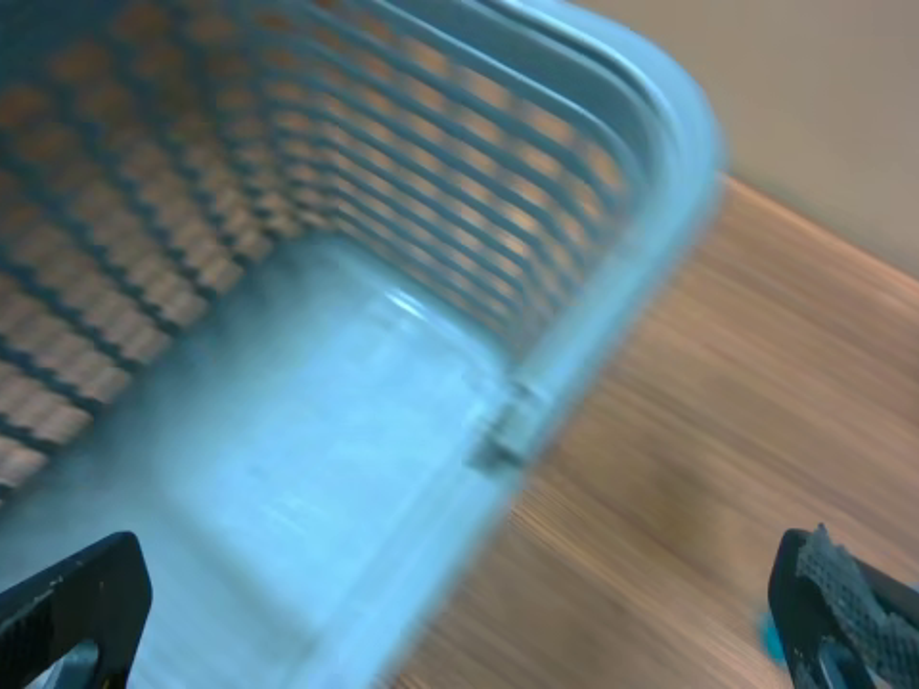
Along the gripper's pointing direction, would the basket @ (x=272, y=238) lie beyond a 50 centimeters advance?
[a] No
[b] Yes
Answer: [a] No
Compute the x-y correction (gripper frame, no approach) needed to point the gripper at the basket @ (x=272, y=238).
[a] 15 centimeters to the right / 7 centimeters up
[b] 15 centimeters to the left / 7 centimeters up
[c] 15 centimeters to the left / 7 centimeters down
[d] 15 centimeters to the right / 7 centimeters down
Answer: [c] 15 centimeters to the left / 7 centimeters down
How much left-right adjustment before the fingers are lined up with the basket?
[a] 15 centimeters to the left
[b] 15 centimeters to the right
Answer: [a] 15 centimeters to the left
